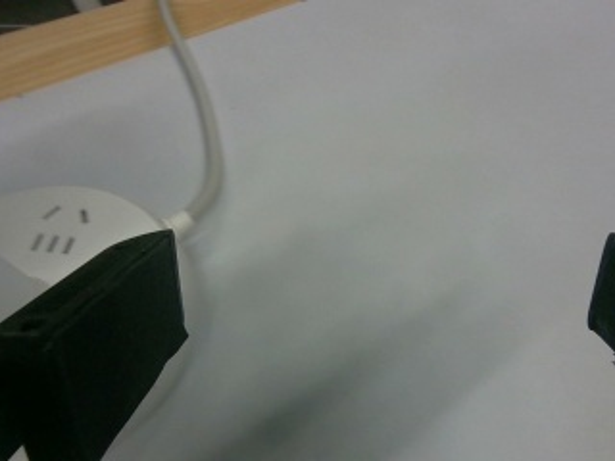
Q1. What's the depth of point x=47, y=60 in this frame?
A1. about 0.303 m

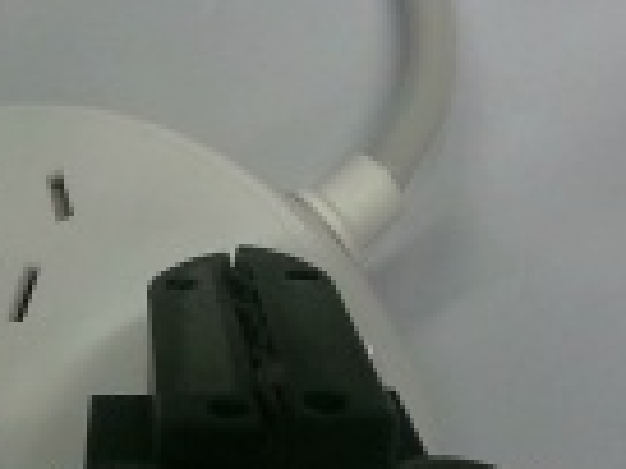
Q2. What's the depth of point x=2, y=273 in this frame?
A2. about 0.123 m

